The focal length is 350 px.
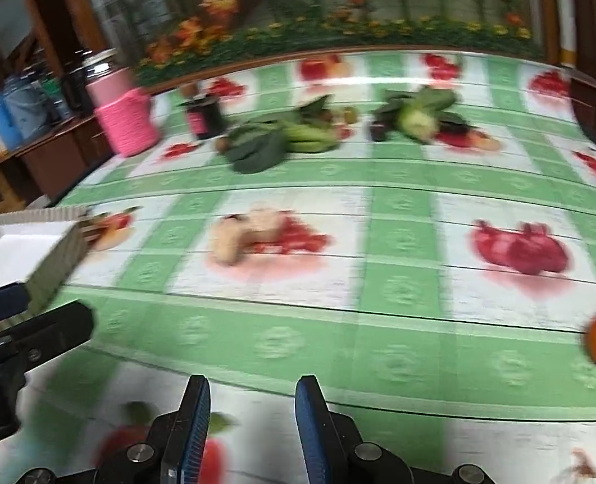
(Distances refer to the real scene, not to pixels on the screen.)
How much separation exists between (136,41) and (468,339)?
1.605 m

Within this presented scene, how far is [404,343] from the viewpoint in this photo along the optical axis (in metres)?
0.181

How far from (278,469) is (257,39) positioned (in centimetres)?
139.7

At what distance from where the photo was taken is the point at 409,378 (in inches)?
6.45

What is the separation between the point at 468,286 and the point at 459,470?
161mm

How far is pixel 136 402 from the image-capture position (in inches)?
6.64

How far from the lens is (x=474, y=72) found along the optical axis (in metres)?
0.463

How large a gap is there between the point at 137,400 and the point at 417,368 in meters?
0.160

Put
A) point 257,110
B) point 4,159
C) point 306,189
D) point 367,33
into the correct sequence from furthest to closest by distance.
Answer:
point 4,159 → point 367,33 → point 257,110 → point 306,189

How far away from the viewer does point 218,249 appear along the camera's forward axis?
0.250 meters

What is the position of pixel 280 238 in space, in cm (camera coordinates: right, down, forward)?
(-1.3, -0.2, 26.9)

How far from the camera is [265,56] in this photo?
1.200 meters

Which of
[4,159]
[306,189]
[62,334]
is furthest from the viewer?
[4,159]

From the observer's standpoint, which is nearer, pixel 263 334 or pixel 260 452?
pixel 260 452

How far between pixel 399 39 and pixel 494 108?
0.818 metres

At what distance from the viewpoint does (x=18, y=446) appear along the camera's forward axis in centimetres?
14.3

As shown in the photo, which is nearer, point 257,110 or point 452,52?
point 452,52

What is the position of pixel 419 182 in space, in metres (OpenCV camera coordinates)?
(0.114, -0.058, 0.310)

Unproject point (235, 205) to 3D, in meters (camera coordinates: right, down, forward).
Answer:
(-0.058, -0.035, 0.322)

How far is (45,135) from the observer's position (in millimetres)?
1268

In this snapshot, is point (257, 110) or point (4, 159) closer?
point (257, 110)

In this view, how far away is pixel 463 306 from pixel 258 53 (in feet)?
4.235

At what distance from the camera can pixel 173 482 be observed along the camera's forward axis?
0.060 meters
